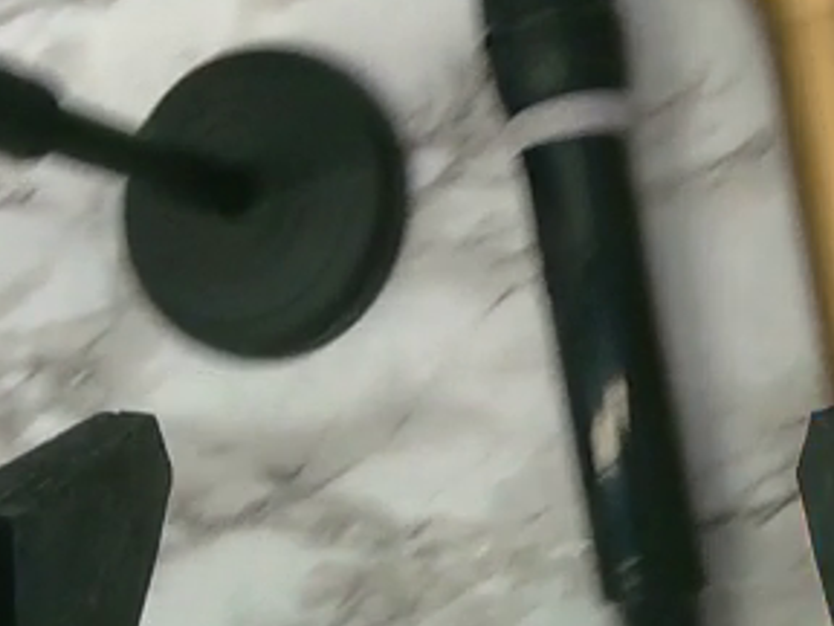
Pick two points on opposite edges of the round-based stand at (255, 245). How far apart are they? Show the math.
Real size ~ 10.4 cm
Edges: (228, 352), (306, 52)
Size in the image = sqrt((306 - 228)**2 + (352 - 52)**2) = 310 px
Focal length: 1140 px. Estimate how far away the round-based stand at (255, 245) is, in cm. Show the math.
Distance from the camera = focal length * real size / size in the image = 1140 * 10.4 / 310 = 38.2 cm
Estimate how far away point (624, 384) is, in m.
0.31
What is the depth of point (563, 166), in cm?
32.0
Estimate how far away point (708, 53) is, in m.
0.35
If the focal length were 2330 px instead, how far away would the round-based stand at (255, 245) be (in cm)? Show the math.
Distance from the camera = focal length * real size / size in the image = 2330 * 10.4 / 310 = 78.2 cm
